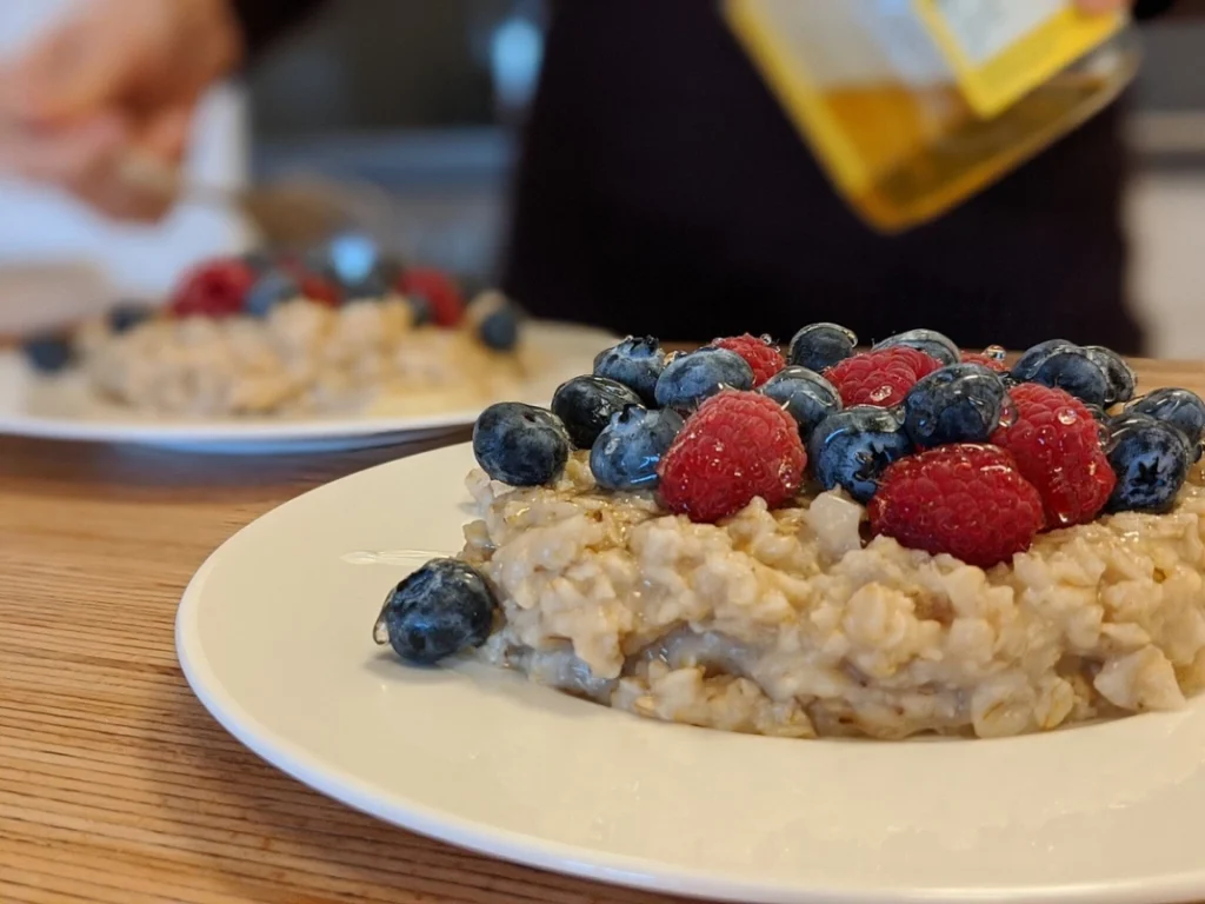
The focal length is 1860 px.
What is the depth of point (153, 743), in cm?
23.6
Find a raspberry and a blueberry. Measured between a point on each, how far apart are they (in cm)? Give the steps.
Raspberry: pixel (958, 504), depth ≈ 23.6 cm
Blueberry: pixel (437, 612), depth ≈ 23.9 cm
Offset across the image ≈ 6.8 cm
Depth offset = 23.9 - 23.6 = 0.3 cm
Total distance = sqrt(offset across the image^2 + depth offset^2) = sqrt(6.8^2 + 0.3^2) = 6.8 cm
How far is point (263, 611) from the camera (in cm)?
25.0
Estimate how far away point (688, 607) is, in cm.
23.4
